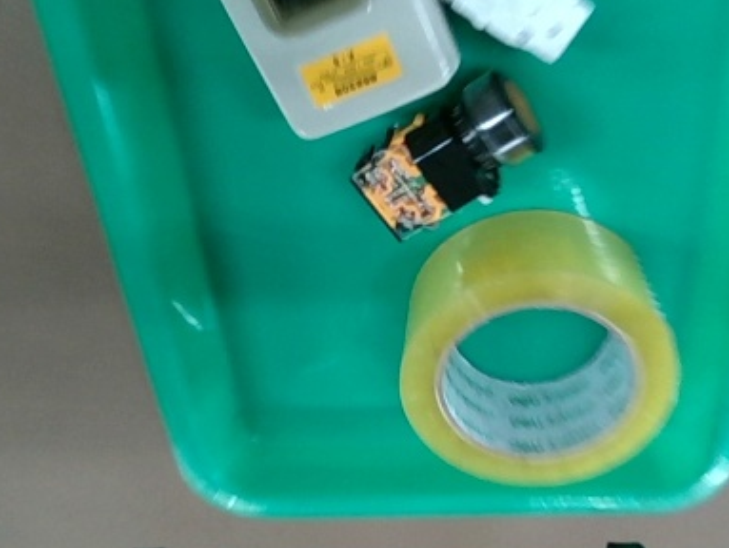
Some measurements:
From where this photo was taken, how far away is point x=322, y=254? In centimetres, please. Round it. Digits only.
32

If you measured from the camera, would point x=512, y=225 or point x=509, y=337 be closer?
point x=512, y=225

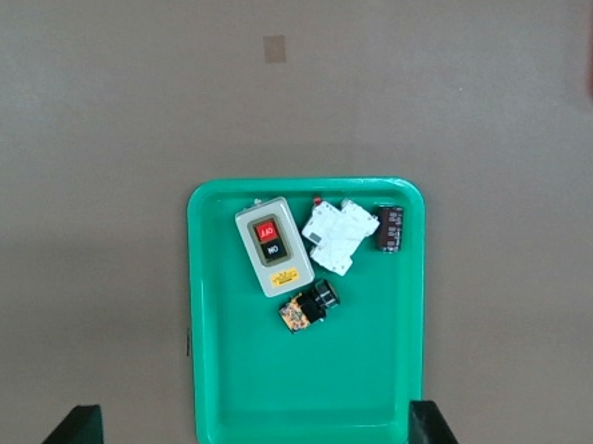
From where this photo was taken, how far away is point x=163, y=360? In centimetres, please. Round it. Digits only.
62

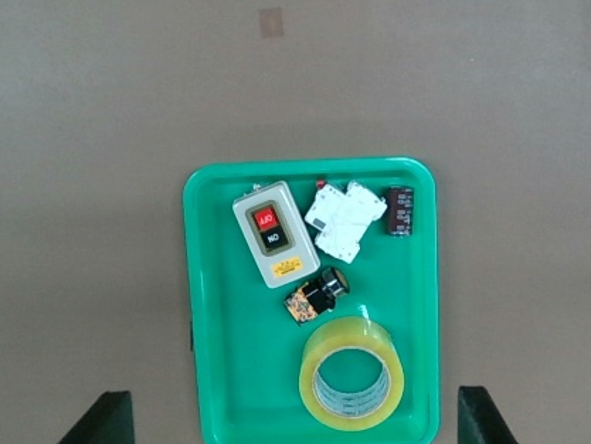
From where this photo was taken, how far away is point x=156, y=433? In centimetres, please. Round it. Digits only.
66

